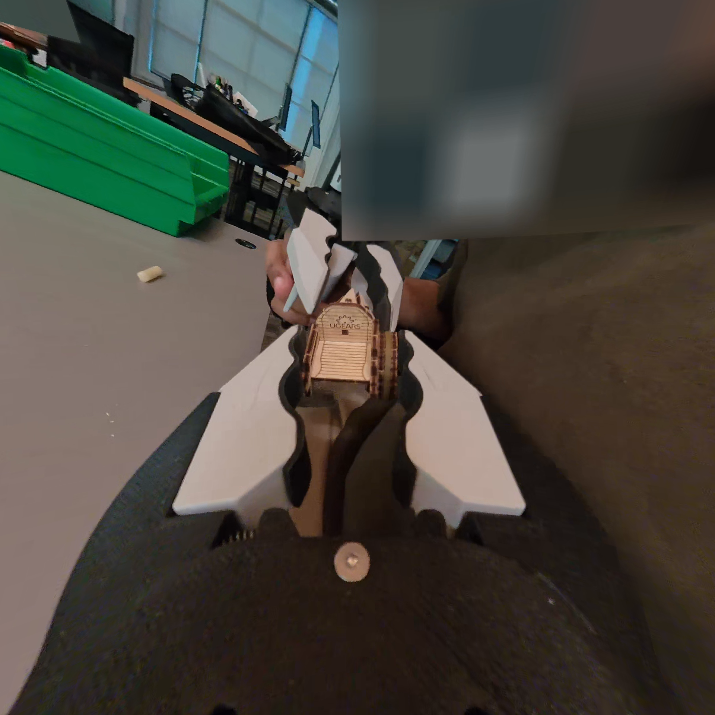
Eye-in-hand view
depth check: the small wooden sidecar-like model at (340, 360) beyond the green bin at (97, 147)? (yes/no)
No.
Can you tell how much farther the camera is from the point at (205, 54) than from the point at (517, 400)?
Roughly 468.0 centimetres.
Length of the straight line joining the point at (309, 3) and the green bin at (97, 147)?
Roughly 666.0 centimetres.
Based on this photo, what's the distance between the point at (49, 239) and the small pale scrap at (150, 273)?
Roughly 9.0 centimetres.
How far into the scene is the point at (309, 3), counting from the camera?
Roughly 455.0 centimetres.
